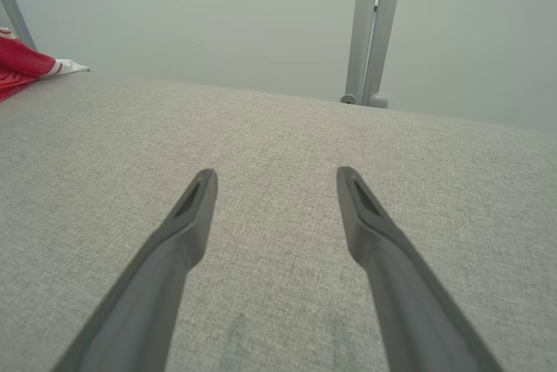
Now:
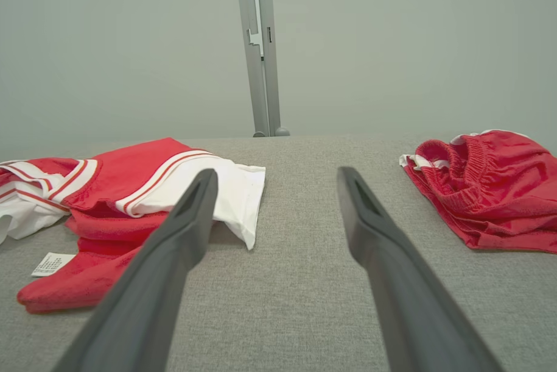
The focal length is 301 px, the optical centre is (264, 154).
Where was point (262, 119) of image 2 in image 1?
[357, 79]
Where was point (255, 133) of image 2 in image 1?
[345, 96]
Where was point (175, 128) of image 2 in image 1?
[251, 74]
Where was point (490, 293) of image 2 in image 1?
out of view
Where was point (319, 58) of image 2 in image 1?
[459, 6]
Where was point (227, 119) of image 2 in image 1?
[314, 73]
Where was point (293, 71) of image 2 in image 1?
[417, 21]
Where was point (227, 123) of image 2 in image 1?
[313, 77]
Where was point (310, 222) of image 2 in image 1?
[492, 300]
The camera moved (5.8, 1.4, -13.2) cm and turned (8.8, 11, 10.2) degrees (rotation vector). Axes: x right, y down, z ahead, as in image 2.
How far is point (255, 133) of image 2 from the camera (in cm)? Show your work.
In image 1: (345, 96)
Lens distortion: small
Without the rotation = (345, 96) rotated by (-8.8, -11, -10.2) degrees = (278, 136)
Shift in x = 278 - 255 = 23 px
Pixels from centre = 278 - 264 = 14 px
Depth = (focal length * move right - pixels from centre * move ahead) / shift = (301 * 5.8 - 14 * (-13.2)) / 23 = (1745.8 - (-184.8)) / 23 = 1930.6 / 23 = 83.9 cm
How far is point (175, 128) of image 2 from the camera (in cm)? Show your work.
In image 1: (251, 74)
Lens distortion: small
Without the rotation = (251, 74) rotated by (-8.8, -11, -10.2) degrees = (183, 129)
Shift in x = 183 - 175 = 8 px, too small to triangulate
Depth by eye: about 86.3 cm
